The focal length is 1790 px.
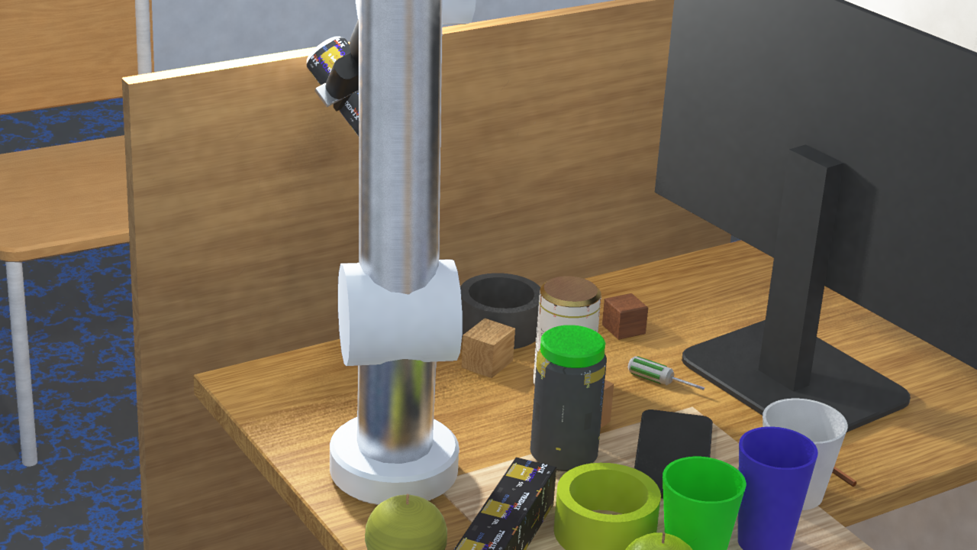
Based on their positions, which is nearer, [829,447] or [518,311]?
[829,447]

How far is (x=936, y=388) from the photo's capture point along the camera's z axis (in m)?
2.02

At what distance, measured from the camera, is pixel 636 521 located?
1.68 metres

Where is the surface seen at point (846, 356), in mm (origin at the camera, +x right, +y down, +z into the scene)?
(409, 93, 2054)

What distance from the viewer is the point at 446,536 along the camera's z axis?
165.6cm

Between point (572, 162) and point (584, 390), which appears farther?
point (572, 162)

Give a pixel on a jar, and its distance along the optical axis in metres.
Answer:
[568, 397], 1.782 metres

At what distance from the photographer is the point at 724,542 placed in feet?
5.47

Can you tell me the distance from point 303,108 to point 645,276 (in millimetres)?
482

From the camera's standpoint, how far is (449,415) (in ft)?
6.29

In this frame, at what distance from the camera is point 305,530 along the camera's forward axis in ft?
7.65

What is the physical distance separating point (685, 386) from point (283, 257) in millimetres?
503

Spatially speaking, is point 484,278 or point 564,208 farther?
point 564,208

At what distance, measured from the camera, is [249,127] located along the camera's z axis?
2.03m

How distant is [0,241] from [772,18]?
69.23 inches

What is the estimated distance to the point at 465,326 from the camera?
6.746 feet

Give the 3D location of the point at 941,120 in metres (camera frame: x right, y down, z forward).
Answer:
(0.442, -0.151, 1.750)

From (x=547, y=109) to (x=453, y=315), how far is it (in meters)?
0.62
